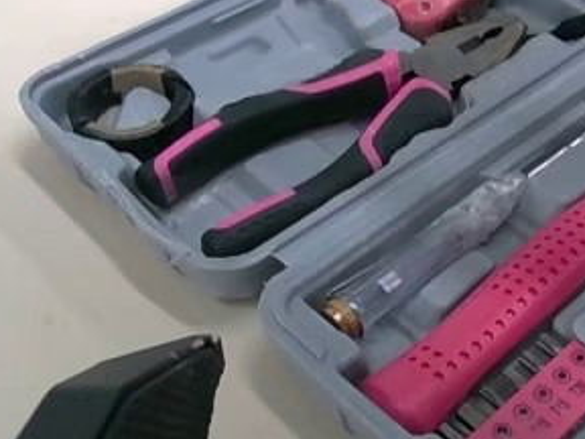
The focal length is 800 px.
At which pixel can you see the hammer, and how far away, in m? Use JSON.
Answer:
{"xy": [583, 255], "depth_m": 0.215}

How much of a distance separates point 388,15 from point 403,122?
0.07 meters

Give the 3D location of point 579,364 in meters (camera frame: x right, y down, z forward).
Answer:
(0.072, 0.036, 0.193)

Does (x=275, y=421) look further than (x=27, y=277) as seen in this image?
No

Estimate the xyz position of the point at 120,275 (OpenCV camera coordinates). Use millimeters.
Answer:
(-51, 17, 254)

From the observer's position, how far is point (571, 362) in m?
0.19

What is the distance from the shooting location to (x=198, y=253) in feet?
0.81

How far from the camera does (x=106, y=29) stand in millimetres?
357

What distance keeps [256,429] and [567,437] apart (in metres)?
0.08

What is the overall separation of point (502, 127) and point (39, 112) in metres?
0.15

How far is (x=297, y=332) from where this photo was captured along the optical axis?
0.673ft

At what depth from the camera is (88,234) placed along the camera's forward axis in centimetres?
26.8

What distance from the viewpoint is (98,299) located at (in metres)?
0.25

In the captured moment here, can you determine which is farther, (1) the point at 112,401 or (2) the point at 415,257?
(2) the point at 415,257

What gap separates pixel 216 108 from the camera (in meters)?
0.29

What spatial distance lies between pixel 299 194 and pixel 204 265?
0.125ft

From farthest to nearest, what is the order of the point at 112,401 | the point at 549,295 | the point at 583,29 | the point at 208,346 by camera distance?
the point at 583,29, the point at 549,295, the point at 208,346, the point at 112,401

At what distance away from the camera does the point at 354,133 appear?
0.911 feet
